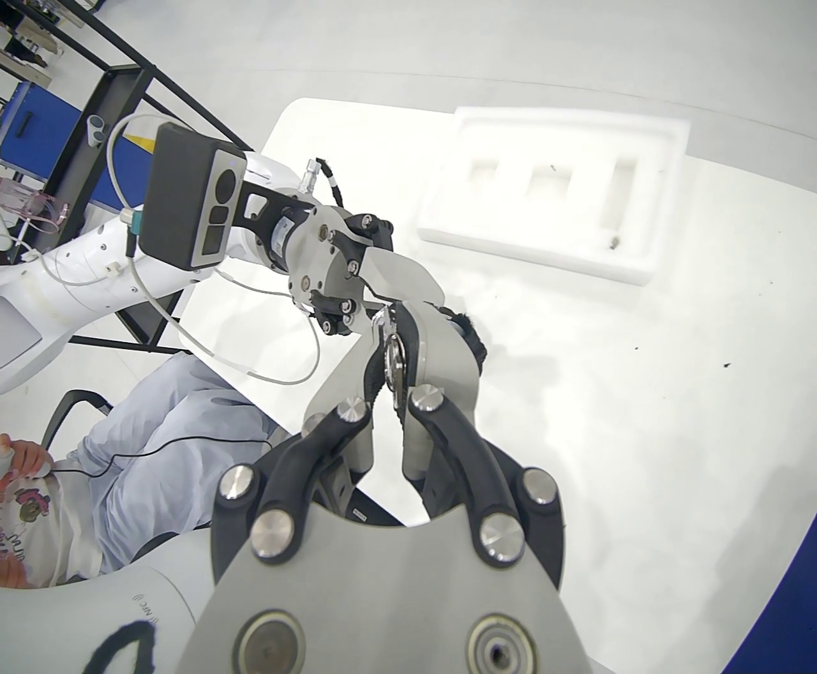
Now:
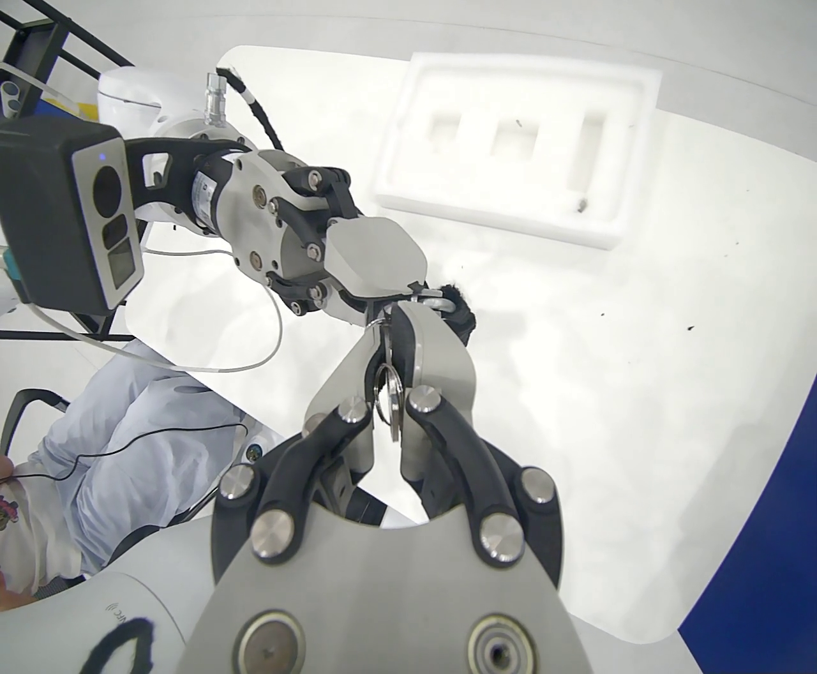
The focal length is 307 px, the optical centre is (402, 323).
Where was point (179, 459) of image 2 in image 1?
[207, 469]
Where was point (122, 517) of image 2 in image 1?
[146, 522]
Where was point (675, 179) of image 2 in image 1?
[706, 220]
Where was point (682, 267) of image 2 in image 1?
[716, 305]
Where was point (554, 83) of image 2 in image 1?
[586, 133]
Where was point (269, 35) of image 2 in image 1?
[324, 88]
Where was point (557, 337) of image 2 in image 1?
[589, 369]
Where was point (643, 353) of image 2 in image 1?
[677, 390]
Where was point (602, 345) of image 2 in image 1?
[635, 379]
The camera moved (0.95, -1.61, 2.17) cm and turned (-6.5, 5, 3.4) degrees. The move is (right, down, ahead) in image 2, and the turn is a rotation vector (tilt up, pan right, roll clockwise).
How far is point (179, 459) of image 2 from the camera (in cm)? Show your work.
Match in image 1: (207, 469)
Lens distortion: too large to triangulate
Depth ≈ 65.5 cm
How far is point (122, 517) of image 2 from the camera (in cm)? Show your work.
Match in image 1: (146, 522)
Lens distortion: too large to triangulate
Depth ≈ 63.9 cm
